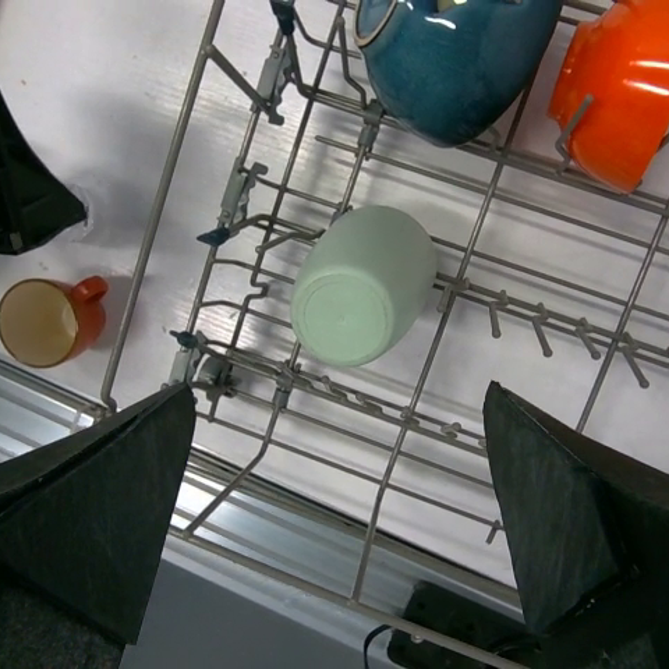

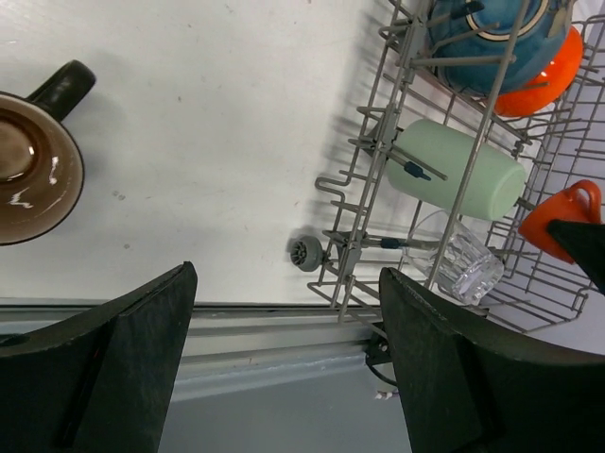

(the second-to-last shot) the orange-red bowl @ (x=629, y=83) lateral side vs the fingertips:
Right
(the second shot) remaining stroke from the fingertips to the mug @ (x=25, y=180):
8.1 cm
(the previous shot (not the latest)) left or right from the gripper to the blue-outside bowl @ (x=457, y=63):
Right
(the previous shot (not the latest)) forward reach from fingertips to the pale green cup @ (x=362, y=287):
9.8 cm
